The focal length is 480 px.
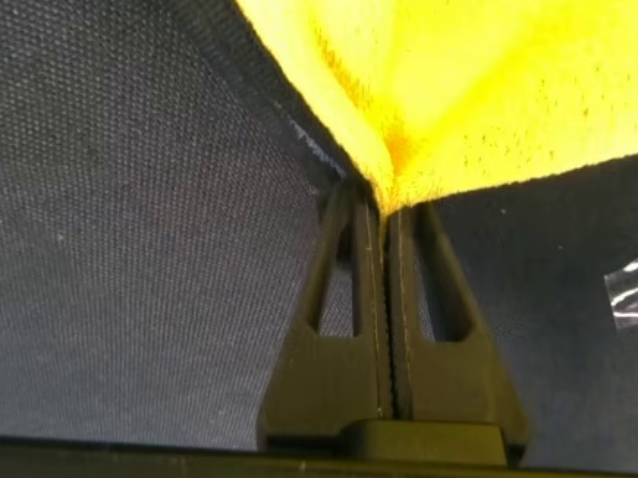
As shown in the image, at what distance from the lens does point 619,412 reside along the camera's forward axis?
205 mm

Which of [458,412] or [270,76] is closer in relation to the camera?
[458,412]

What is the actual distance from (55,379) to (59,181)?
10.6 centimetres

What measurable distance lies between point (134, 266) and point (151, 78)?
68mm

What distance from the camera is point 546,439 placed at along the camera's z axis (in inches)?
8.69

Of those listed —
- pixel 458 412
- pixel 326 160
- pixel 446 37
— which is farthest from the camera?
pixel 326 160

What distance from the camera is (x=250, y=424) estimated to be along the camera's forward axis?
223mm

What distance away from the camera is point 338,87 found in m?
0.116

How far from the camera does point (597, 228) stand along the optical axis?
0.482 ft

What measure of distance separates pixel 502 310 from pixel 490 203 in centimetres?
4.8

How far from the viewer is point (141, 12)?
115 mm

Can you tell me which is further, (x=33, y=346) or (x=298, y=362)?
(x=33, y=346)

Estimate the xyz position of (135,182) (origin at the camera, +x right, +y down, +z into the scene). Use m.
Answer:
(-0.055, -0.017, 0.144)

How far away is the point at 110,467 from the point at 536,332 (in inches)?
6.35

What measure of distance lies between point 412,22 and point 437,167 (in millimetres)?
36

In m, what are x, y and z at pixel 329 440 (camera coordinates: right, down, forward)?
(0.002, 0.033, 0.078)

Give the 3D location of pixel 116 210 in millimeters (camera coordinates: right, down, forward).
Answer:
(-64, -9, 151)

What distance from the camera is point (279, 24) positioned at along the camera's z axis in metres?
0.105

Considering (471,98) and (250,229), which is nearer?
(471,98)

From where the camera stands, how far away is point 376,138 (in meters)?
0.121

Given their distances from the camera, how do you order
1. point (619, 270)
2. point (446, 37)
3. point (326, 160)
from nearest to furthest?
point (446, 37) → point (326, 160) → point (619, 270)

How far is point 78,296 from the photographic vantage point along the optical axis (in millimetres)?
175

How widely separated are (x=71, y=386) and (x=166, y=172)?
0.126 m
